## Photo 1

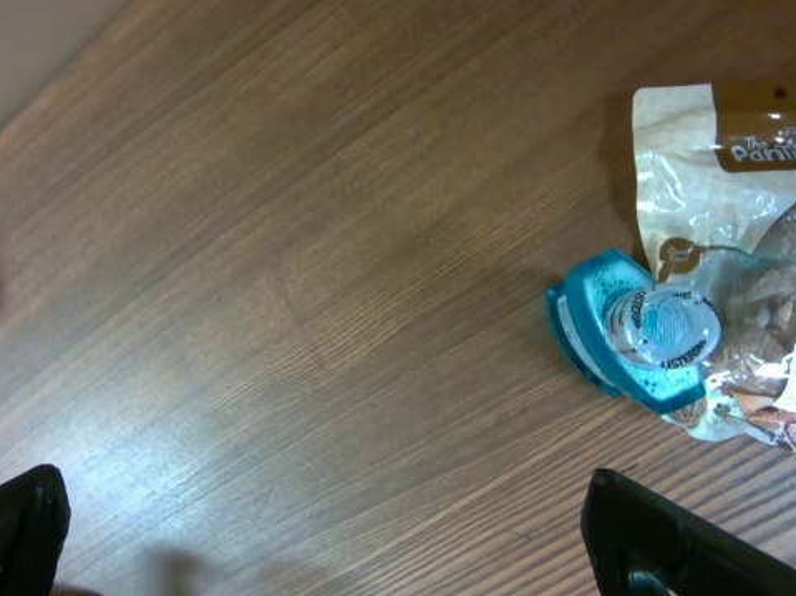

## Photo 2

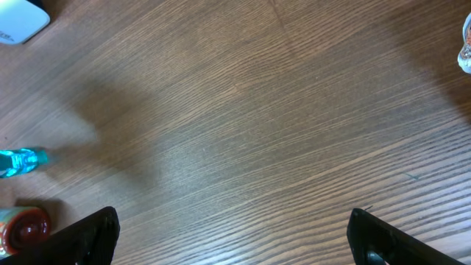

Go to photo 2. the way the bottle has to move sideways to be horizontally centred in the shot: right.
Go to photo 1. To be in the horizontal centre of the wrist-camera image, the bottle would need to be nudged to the left.
